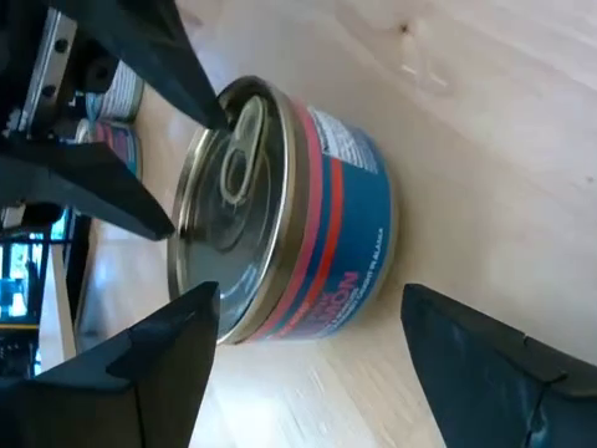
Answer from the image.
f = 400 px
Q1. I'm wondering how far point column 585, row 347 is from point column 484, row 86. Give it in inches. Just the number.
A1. 2.6

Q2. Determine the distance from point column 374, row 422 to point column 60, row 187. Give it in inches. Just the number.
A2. 5.5

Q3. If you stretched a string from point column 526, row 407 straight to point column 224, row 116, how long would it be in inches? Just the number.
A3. 4.3

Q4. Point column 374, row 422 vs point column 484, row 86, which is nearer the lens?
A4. point column 484, row 86

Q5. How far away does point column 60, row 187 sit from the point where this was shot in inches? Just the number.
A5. 5.8

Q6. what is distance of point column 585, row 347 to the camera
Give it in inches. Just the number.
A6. 3.4

